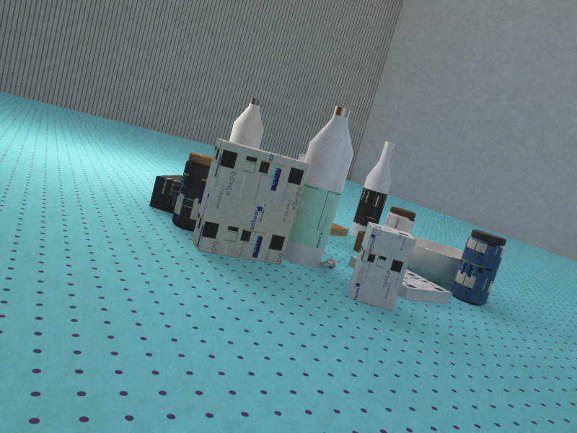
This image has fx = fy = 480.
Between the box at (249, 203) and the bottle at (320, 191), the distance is 14.8 centimeters.
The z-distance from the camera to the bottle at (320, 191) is 90.7 centimeters.
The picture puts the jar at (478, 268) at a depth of 99.1 centimeters.
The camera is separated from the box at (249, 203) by 84.0 centimeters.
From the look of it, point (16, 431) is 30.6 centimeters from the camera.
